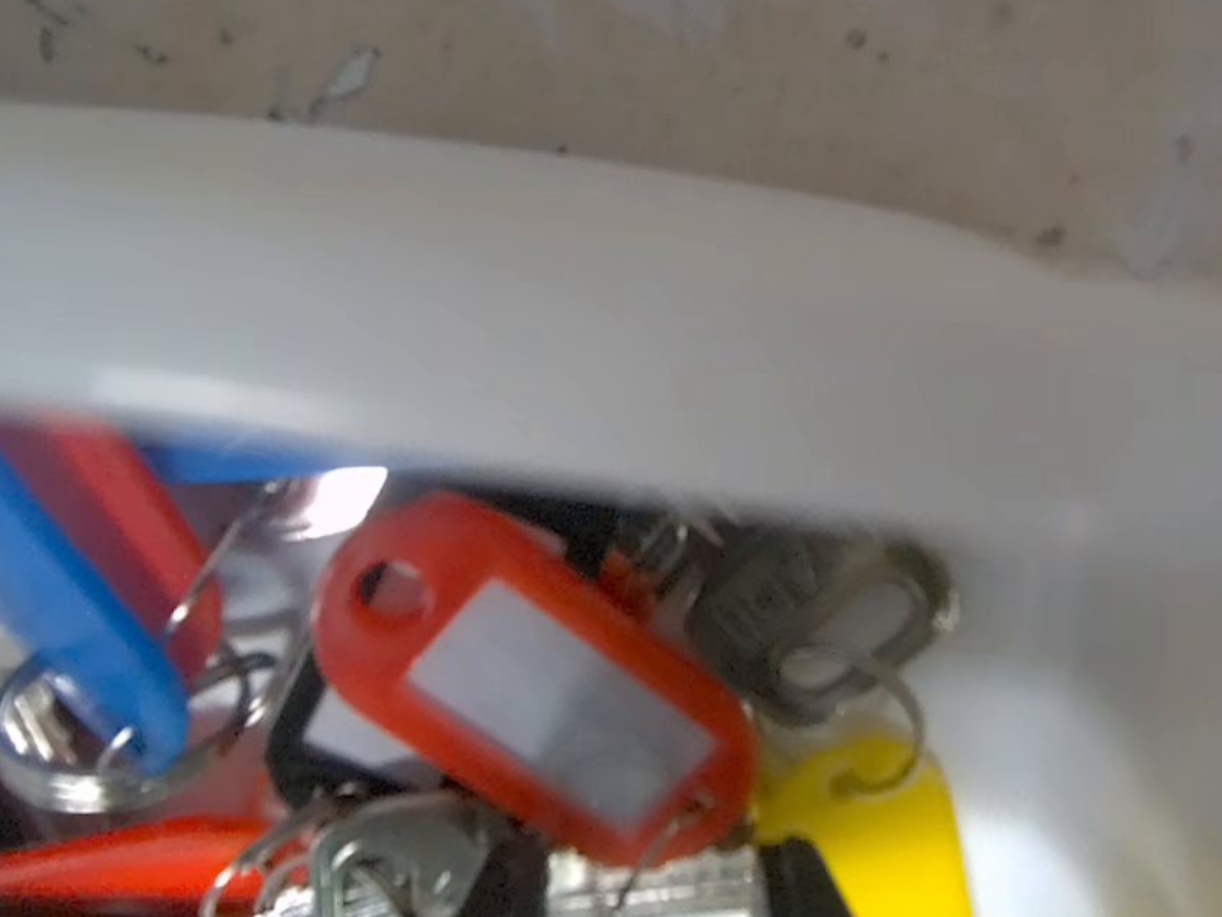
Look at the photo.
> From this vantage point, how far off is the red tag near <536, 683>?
8.9 cm
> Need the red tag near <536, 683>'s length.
4.6 cm
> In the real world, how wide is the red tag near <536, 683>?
2.2 cm
